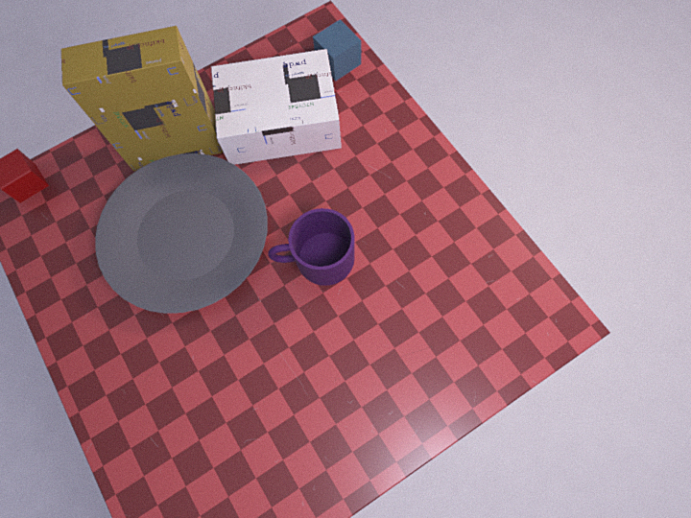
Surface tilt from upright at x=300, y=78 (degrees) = 90
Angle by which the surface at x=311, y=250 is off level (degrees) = 0
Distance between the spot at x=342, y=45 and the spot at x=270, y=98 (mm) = 152
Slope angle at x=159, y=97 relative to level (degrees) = 90
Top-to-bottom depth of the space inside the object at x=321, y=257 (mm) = 71
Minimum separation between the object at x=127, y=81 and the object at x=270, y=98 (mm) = 6
